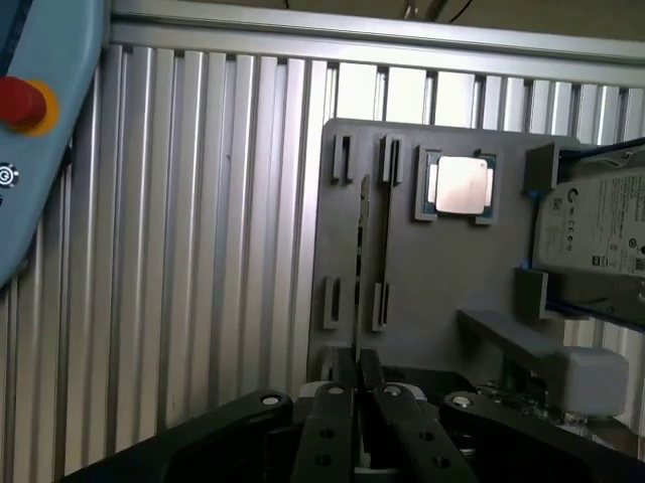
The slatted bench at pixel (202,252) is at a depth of 31 cm.
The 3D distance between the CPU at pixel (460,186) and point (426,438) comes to 24 cm.
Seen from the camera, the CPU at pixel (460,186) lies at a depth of 30 cm.
